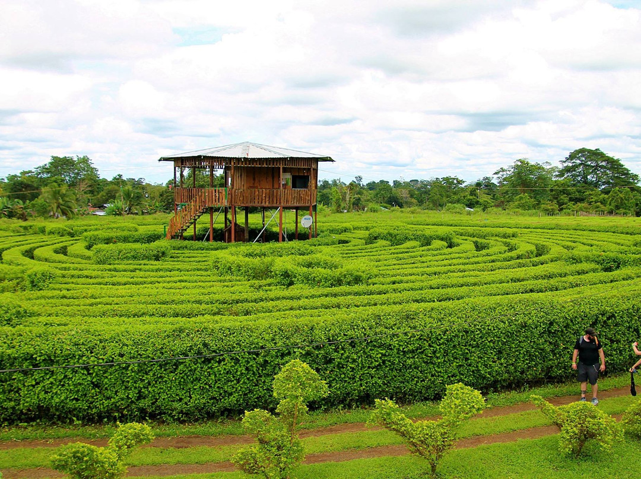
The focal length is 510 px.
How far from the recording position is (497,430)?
10.9 meters

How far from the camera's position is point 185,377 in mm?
11172

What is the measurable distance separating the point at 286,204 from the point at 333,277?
14.8m

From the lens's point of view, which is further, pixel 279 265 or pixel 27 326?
pixel 279 265

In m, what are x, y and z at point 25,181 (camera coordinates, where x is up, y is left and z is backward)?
(7.90, 40.21, -69.00)

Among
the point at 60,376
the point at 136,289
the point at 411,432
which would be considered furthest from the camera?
the point at 136,289

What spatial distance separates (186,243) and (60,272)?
984 cm

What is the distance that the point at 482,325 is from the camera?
42.1 feet

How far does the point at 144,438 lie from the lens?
8.33 metres

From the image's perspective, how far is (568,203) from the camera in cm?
7619

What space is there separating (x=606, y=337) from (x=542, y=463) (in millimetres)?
6160

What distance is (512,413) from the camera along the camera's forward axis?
11.8m

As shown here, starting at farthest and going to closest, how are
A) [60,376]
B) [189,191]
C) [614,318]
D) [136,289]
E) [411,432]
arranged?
[189,191]
[136,289]
[614,318]
[60,376]
[411,432]

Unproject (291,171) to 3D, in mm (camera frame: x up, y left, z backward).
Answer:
(4711, 1978, -34750)

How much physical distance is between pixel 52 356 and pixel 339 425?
6456mm

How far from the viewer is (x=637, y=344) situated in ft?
47.1

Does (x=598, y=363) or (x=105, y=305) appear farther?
(x=105, y=305)

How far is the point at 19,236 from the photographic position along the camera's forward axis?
34594mm

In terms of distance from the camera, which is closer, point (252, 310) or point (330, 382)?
point (330, 382)

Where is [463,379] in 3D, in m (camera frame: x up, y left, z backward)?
(-3.49, -3.55, -12.57)

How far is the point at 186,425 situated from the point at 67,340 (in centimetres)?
325

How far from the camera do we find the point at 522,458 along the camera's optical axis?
31.6ft

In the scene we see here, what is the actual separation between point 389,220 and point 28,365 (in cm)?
4009
